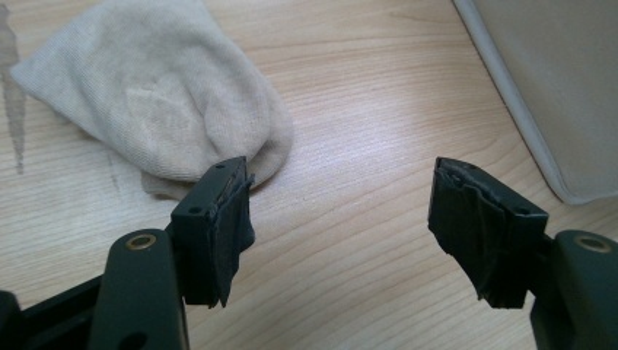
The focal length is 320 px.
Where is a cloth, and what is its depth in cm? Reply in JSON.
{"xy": [161, 102], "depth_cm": 13.2}
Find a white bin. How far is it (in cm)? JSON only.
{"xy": [553, 94], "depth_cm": 17.1}
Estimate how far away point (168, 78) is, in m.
0.136
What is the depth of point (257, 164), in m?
0.144
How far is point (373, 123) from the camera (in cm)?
17.5
